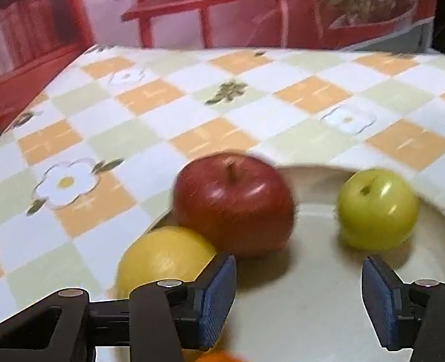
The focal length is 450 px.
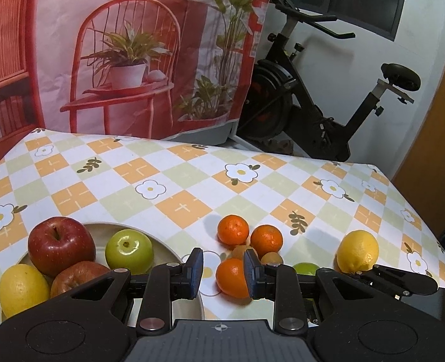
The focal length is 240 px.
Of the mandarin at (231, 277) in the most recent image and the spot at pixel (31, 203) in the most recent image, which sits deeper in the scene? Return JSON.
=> {"value": "spot at pixel (31, 203) in the most recent image"}
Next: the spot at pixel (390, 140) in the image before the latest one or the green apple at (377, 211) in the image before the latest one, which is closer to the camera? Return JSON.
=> {"value": "green apple at (377, 211) in the image before the latest one"}
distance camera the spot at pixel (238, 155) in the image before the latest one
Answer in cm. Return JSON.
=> {"value_cm": 25.2}
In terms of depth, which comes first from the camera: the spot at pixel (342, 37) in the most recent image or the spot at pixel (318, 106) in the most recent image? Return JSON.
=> {"value": "spot at pixel (342, 37) in the most recent image"}
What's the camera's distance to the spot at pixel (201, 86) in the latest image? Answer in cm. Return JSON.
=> {"value_cm": 101.3}
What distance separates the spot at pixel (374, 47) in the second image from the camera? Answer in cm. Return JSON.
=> {"value_cm": 98.5}
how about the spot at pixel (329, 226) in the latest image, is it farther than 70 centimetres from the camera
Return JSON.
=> {"value": false}
